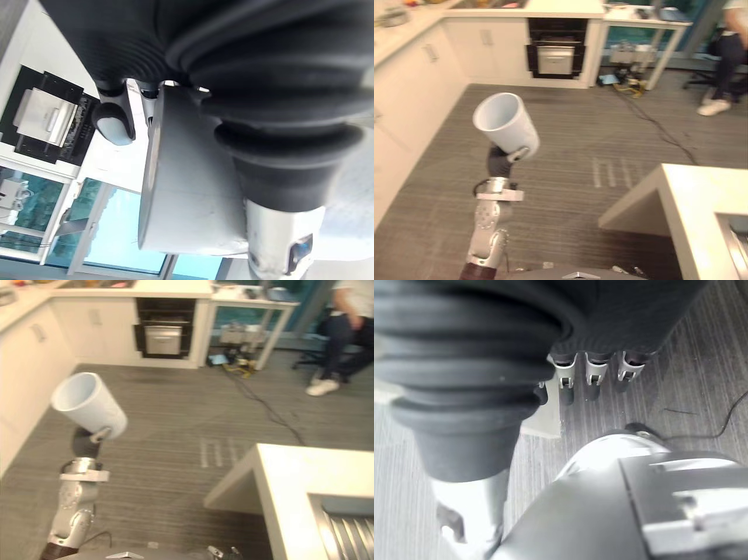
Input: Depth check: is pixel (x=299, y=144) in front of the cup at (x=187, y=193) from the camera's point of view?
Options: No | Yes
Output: Yes
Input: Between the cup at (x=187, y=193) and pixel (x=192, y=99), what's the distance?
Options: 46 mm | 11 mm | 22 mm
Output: 46 mm
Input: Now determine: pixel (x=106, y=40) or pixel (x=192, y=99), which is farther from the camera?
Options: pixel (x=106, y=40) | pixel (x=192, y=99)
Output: pixel (x=192, y=99)
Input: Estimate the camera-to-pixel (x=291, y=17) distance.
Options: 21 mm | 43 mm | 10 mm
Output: 43 mm
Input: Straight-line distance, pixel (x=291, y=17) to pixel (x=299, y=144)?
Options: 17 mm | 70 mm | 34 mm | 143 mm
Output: 34 mm
